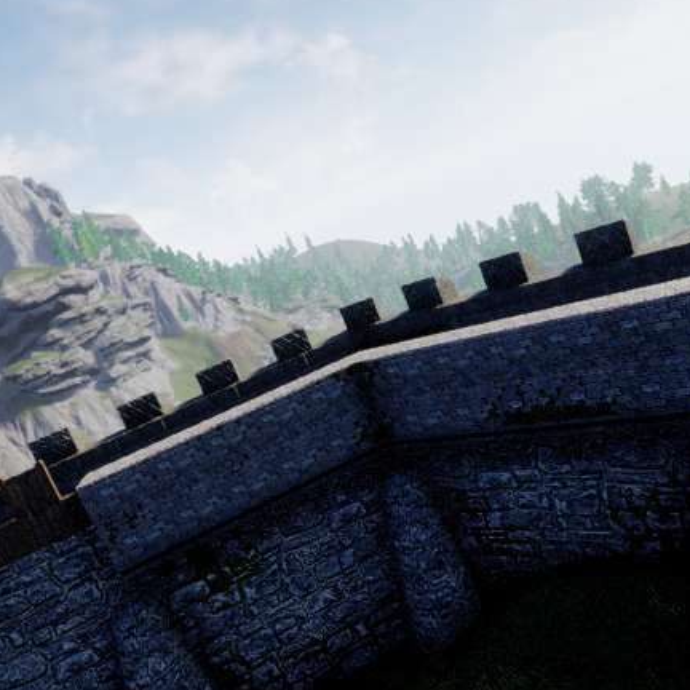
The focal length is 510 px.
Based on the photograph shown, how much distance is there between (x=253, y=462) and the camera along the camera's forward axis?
14862mm

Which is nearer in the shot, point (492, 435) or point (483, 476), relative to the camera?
point (492, 435)

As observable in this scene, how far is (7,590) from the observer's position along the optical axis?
47.8 feet

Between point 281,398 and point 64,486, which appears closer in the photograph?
point 281,398

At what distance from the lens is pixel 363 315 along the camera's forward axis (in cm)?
1924

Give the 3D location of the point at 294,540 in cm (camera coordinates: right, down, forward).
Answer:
(-149, 577, 1594)

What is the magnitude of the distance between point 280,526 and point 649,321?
37.3ft

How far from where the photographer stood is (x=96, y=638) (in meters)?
15.2

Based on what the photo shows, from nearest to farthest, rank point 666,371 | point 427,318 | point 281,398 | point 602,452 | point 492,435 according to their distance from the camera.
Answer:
point 666,371
point 602,452
point 492,435
point 281,398
point 427,318

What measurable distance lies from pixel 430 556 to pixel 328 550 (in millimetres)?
3092

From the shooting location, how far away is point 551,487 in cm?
1384

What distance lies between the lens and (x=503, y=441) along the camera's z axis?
13.6 meters

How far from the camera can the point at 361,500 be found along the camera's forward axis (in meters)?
16.2

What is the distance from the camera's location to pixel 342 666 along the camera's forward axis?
16822mm

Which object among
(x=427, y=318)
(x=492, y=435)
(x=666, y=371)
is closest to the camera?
(x=666, y=371)

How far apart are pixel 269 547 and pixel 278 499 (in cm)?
165

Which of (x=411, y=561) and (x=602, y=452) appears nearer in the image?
(x=602, y=452)

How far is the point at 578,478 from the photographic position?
13336 mm

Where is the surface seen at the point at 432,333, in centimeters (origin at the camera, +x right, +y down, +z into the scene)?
(305, -47, 1787)

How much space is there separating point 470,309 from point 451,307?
66cm

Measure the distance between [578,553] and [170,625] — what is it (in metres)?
11.5

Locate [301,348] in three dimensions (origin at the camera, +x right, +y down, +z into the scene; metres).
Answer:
(-1.62, 0.09, 19.07)

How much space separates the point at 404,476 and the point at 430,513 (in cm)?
125
